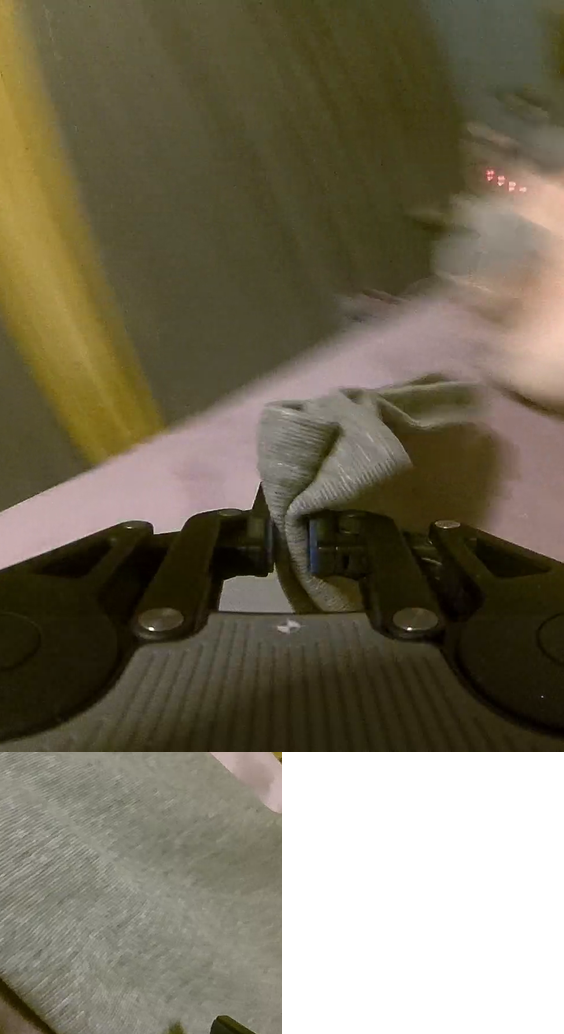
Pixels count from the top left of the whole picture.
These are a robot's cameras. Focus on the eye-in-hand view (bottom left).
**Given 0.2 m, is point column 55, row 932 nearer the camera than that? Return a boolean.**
True

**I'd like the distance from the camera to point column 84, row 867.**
15.8 cm.

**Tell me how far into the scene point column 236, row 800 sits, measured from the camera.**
26.1 cm.

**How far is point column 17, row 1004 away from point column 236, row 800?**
19.5 cm.

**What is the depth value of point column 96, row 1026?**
14.2 cm.

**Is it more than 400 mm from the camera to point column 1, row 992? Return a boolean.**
False

